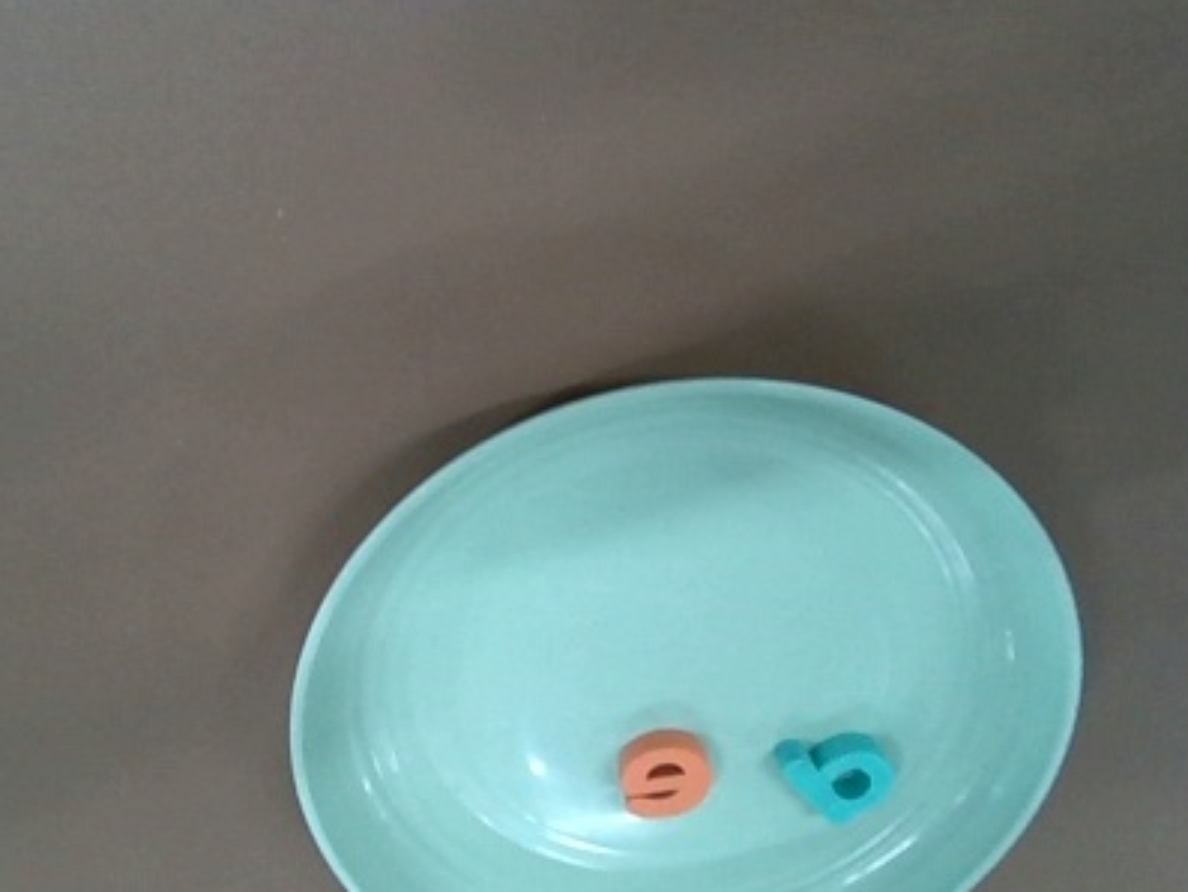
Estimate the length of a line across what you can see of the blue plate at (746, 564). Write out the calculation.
True span ≈ 19.5 cm
Opposite edges: (316, 834), (1053, 551)
Span in the image = sqrt((1053 - 316)^2 + (834 - 551)^2) = 789 px
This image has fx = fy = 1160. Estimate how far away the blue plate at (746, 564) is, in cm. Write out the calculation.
Distance from the camera = focal length * true span / span in the image = 1160 * 19.5 / 789 = 28.7 cm
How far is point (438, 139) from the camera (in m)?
0.243
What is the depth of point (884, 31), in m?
0.235
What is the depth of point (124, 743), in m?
0.320
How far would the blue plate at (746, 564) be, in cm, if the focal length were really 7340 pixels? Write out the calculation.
Distance from the camera = focal length * true span / span in the image = 7340 * 19.5 / 789 = 181.4 cm
